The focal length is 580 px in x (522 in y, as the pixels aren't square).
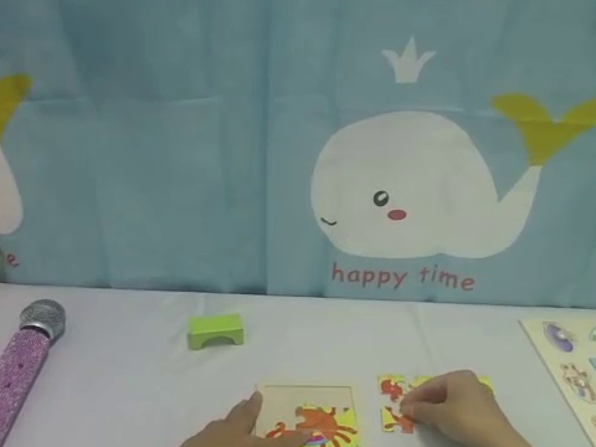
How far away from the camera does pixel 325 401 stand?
1.966ft

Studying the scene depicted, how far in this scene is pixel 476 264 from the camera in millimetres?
730

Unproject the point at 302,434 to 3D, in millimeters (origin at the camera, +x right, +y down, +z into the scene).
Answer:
(5, 228, 560)

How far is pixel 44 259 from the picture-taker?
0.719m

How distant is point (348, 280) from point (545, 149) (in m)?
0.285

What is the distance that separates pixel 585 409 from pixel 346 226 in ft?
1.076

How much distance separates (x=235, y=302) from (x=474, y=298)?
0.311m

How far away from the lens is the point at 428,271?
0.735m

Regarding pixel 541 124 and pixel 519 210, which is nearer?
pixel 541 124

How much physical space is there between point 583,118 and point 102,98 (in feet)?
1.644

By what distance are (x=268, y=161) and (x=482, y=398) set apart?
0.341 meters

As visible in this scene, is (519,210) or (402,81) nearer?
(402,81)

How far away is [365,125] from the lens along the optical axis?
0.623m

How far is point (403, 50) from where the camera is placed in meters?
0.574

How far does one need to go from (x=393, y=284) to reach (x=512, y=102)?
0.286 m

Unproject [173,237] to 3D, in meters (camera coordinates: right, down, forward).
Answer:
(-0.154, 0.019, 0.705)

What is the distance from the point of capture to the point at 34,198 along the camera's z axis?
0.663 metres

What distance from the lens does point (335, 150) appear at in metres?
0.637

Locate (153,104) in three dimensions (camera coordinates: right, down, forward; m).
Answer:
(-0.153, -0.140, 0.603)

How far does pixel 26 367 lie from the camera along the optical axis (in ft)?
1.922
